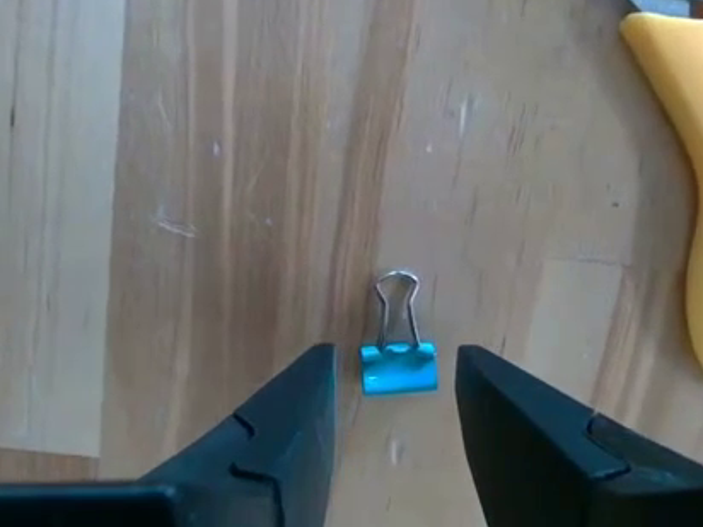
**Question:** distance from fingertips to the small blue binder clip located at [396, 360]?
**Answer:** 0.2 centimetres.

